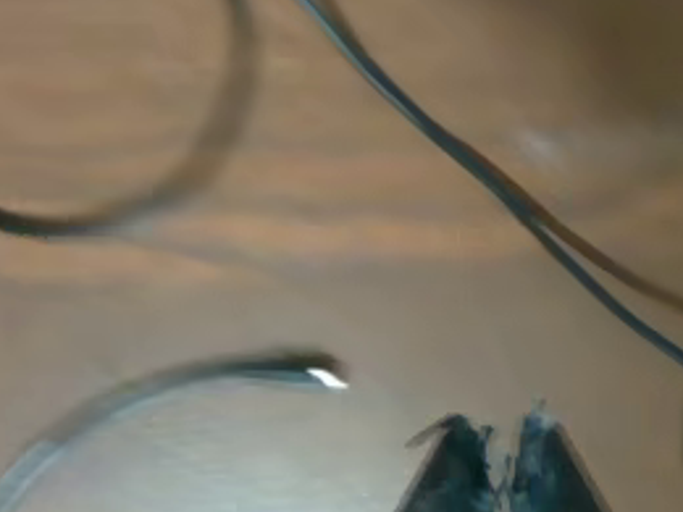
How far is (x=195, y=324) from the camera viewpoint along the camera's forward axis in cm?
33.7

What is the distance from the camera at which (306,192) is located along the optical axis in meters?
0.335

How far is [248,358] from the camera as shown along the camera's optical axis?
0.334 metres

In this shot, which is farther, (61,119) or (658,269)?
(61,119)

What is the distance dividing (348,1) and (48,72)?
0.391 ft

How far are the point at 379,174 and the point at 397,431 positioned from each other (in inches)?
3.85

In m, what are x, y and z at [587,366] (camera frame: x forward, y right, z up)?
(0.320, 0.094, -0.042)

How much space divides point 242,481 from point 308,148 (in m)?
0.127

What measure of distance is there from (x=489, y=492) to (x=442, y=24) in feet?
0.920

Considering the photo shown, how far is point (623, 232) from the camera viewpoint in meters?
0.321

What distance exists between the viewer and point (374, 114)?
33.4 cm

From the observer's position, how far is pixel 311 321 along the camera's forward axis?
33.2 cm

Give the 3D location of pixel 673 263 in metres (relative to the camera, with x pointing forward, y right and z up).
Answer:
(0.319, 0.130, -0.004)

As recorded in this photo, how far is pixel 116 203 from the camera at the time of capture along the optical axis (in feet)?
1.124

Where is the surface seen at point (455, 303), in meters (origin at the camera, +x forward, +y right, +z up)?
(0.327, 0.045, -0.018)

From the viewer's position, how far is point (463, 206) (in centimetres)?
32.8

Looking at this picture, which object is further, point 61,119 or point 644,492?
point 61,119

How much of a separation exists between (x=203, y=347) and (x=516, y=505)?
10.49 inches

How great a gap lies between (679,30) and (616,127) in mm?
49

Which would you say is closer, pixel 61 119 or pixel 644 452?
pixel 644 452

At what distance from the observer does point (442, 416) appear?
325mm
